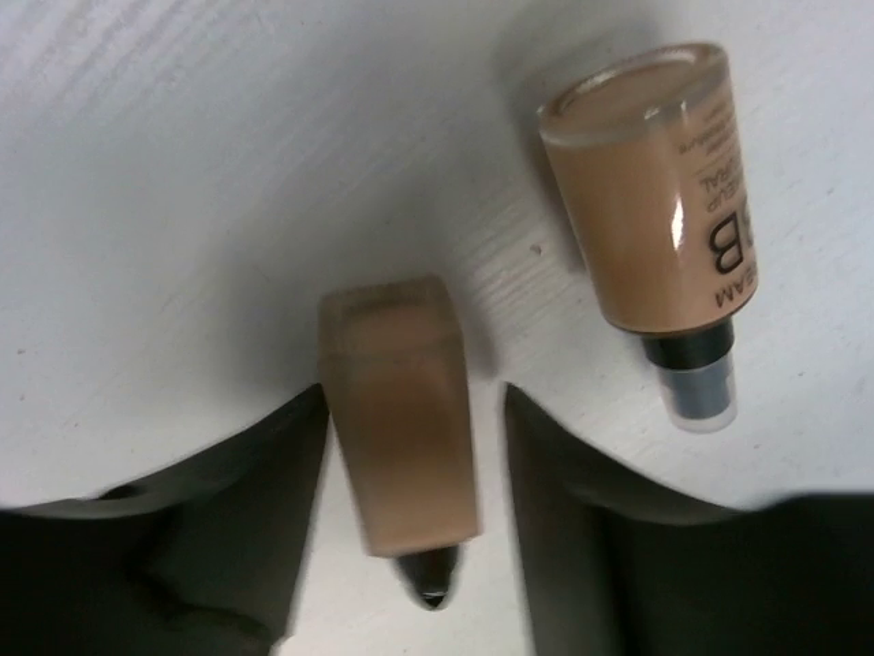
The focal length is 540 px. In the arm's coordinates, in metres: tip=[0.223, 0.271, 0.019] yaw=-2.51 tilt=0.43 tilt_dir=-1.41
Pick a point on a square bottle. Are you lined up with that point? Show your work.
Square bottle: at (395, 424)
Going straight down, the gripper lands at: (414, 395)
Error right in the image ≈ -0.009 m
Error up in the image ≈ 0.010 m, after correcting for the viewing angle (in raw pixels, the point is below the landing spot)
Image right, in the arm's axes = (cos(yaw), sin(yaw)) = (cos(-2.51), sin(-2.51)) = (-0.807, -0.590)
Image up, in the arm's axes = (-sin(yaw), cos(yaw)) = (0.590, -0.807)
Move = error right × image right + error up × image up = -0.009 × (-0.807, -0.590) + 0.010 × (0.590, -0.807) = (0.013, -0.003) m
Target = tip + move = (0.223, 0.271) + (0.013, -0.003) = (0.236, 0.268) m
Length of the move = √(0.013² + (-0.003)²) = 0.013 m
Lined up (within 0.02 m)? 0.013 < 0.02, so yes
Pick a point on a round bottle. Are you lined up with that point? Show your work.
Round bottle: at (649, 193)
Going straight down, the gripper lands at: (414, 395)
Error right in the image ≈ 0.040 m
Error up in the image ≈ 0.062 m
Image right, in the arm's axes = (cos(yaw), sin(yaw)) = (cos(-2.51), sin(-2.51)) = (-0.807, -0.590)
Image up, in the arm's axes = (-sin(yaw), cos(yaw)) = (0.590, -0.807)
Move = error right × image right + error up × image up = 0.040 × (-0.807, -0.590) + 0.062 × (0.590, -0.807) = (0.004, -0.074) m
Target = tip + move = (0.223, 0.271) + (0.004, -0.074) = (0.227, 0.197) m
Length of the move = √(0.004² + (-0.074)²) = 0.074 m
Lined up (within 0.02 m)? 0.074 ≥ 0.02, so no
